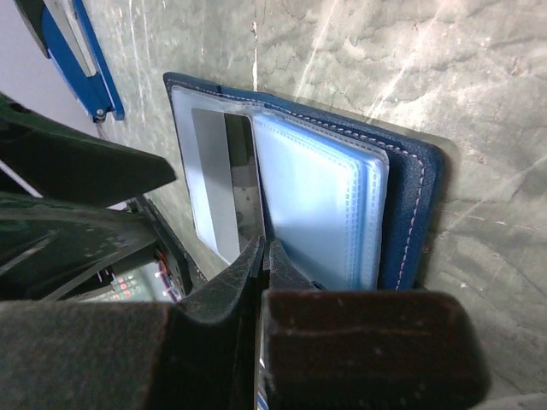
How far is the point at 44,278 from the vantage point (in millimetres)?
149

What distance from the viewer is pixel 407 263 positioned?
92mm

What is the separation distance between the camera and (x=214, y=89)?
15.2 centimetres

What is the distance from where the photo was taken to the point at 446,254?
0.088 metres

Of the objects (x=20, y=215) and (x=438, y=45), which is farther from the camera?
(x=20, y=215)

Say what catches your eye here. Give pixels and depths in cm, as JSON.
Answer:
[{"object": "blue stapler", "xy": [81, 52], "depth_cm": 36.4}, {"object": "holder", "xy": [418, 204], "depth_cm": 8.3}, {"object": "card", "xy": [214, 183], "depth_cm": 17.9}]

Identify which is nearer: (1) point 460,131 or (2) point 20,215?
(1) point 460,131

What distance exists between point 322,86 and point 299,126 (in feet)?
0.048

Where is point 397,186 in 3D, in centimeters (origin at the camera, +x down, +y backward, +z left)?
(-0.4, -8.7, -3.0)

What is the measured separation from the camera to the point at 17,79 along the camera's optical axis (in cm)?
49.6

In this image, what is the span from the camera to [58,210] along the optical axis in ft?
0.430

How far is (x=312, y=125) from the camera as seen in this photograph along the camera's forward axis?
4.26 inches

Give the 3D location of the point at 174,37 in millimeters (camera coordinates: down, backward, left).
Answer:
(-92, -185, 58)

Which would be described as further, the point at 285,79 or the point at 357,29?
the point at 285,79

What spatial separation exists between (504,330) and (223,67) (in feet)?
0.466

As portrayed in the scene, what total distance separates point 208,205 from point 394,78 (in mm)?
135

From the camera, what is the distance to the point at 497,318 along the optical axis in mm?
81

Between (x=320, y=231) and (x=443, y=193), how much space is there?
1.67 inches
